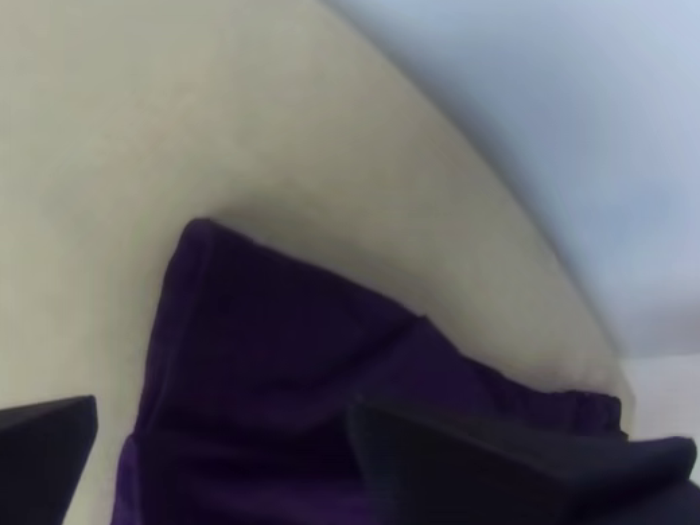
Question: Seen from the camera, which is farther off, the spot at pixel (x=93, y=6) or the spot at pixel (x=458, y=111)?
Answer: The spot at pixel (x=458, y=111)

